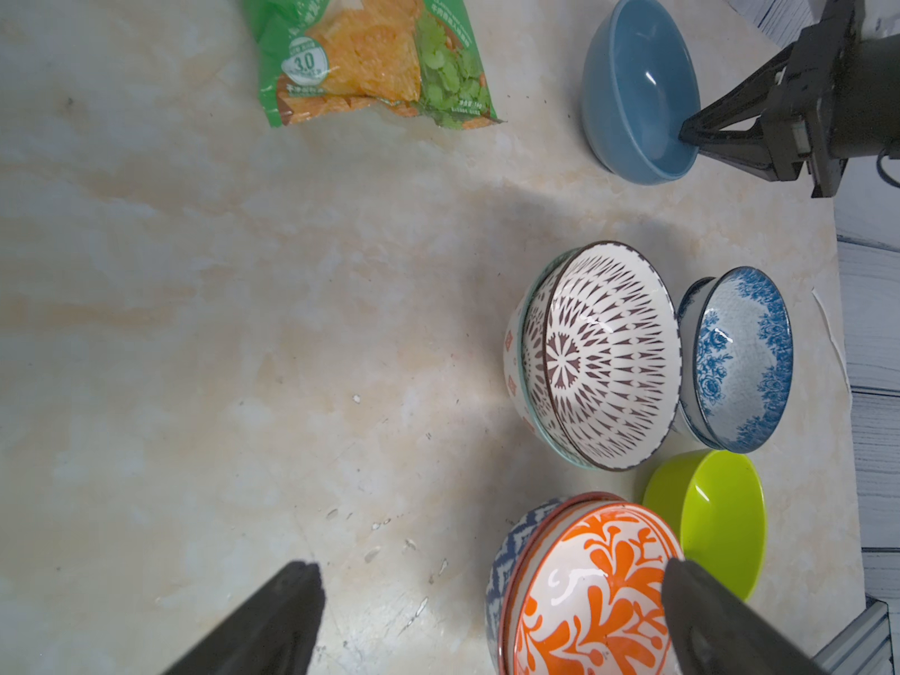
Determine the axial distance between the fingertips and the orange-scroll bowl at pixel column 592, row 583.
[A] 4 centimeters
[B] 9 centimeters
Answer:
B
Robot, how far are your fingertips from the dark-lattice white bowl at pixel column 611, row 355?
[A] 19 centimeters
[B] 12 centimeters
Answer:
A
Moving forward 5 centimeters along where it's aimed, does the hand stay short of the orange-geometric bowl at pixel column 510, row 355?
[A] Yes
[B] No
Answer:
A
Along the gripper's pointing direction, how far is the fingertip plane from the blue-floral bowl at pixel column 746, row 355?
[A] 34 centimeters
[B] 20 centimeters
Answer:
B
How far past the fingertips, in the pointing direction, is the lime-green bowl at pixel column 715, row 521?
[A] 7 centimeters
[B] 15 centimeters
[C] 74 centimeters
[D] 34 centimeters
Answer:
B
